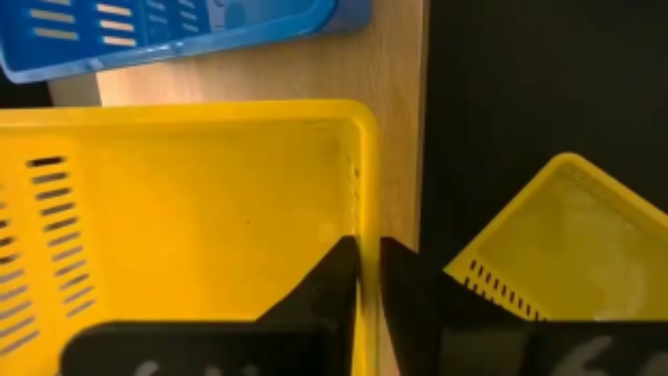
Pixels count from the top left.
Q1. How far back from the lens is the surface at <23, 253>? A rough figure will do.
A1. about 6 inches

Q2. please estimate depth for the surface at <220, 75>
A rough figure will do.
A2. about 7 inches

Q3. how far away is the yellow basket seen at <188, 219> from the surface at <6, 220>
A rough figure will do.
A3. about 3 inches

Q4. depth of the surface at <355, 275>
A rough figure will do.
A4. about 3 inches

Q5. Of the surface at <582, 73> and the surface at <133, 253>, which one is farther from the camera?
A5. the surface at <582, 73>

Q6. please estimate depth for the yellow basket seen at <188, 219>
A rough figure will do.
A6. about 7 inches

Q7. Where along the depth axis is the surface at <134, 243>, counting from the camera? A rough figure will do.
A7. about 7 inches

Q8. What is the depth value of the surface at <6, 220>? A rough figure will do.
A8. about 6 inches

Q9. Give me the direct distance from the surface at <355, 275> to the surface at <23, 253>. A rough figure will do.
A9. about 6 inches

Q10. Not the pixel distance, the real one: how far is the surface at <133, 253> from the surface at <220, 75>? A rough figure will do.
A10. about 4 inches

